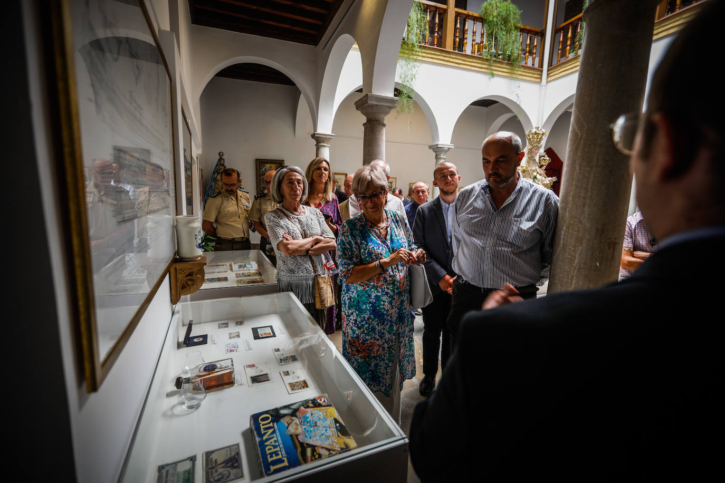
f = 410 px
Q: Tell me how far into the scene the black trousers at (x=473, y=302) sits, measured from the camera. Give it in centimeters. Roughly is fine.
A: About 193 centimeters.
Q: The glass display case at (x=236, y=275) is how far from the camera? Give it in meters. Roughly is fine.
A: About 2.61 meters.
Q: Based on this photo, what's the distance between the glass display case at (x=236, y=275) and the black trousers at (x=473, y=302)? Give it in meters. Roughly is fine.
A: About 1.50 meters.
